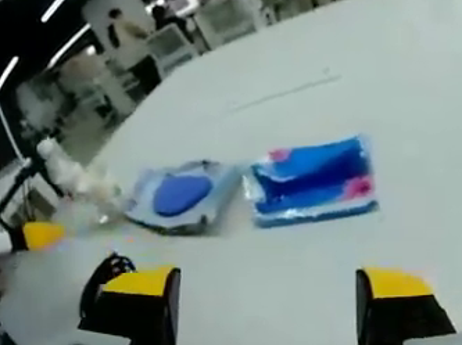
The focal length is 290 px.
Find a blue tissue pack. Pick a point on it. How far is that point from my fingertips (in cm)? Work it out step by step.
Where the fingertips would meet: at (286, 250), depth ≈ 12.8 cm
Blue tissue pack: at (312, 183), depth ≈ 29.8 cm
Forward = object depth - fingertip depth = 29.8 - 12.8 = 17.0 cm
Right of the fingertips ≈ 4.1 cm
Down from the fingertips ≈ -0.1 cm
Straight-line distance = √(forward² + right² + down²) = √(17.0² + 4.1² + (-0.1)²) = 17.5 cm
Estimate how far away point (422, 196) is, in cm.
23.4
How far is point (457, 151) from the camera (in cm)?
24.9
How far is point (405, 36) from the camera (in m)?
0.504
